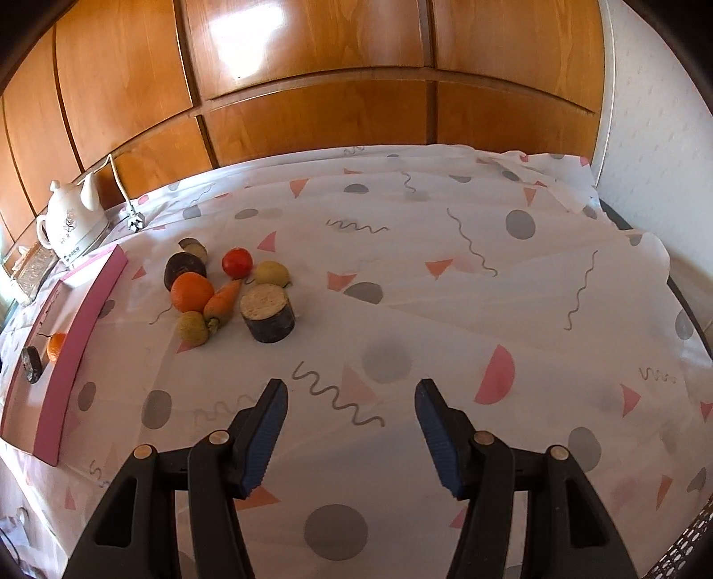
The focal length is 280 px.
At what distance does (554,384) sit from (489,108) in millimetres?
440

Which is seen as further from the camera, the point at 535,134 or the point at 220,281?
the point at 535,134

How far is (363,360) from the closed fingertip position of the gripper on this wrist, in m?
0.040

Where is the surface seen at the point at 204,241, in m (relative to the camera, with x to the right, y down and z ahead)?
(-0.174, -0.082, 0.286)

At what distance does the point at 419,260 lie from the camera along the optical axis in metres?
0.226

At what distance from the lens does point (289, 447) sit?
13.3 cm

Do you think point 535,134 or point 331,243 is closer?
point 331,243

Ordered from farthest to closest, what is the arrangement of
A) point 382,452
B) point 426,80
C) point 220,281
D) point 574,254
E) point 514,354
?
1. point 426,80
2. point 220,281
3. point 574,254
4. point 514,354
5. point 382,452

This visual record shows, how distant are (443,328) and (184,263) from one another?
228mm

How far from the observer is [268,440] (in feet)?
0.287

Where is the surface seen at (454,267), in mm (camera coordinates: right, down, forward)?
(86, -36, 214)

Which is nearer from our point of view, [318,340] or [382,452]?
[382,452]

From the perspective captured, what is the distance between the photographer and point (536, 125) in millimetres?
321

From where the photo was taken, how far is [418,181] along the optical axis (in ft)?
0.973

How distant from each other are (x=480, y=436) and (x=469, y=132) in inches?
18.66

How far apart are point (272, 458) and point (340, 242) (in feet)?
0.643

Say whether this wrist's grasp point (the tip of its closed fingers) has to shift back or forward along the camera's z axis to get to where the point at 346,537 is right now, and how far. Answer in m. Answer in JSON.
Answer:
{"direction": "back", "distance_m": 0.033}

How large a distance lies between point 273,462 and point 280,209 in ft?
0.901

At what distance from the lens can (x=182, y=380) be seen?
0.548 ft

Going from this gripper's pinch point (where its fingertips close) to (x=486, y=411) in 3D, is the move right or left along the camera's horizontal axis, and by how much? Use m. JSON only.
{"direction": "right", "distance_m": 0.076}

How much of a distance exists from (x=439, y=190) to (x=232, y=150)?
35.7 cm

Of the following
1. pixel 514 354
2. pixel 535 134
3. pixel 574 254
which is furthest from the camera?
pixel 535 134

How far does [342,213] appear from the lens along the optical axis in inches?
11.35

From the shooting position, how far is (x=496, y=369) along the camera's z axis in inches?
5.80

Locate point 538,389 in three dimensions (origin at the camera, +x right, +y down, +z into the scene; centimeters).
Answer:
(11.6, 4.8, 13.5)

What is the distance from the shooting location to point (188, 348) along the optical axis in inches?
7.35

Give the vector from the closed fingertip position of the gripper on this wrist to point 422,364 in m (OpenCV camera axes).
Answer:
(0.043, -0.004, 0.031)
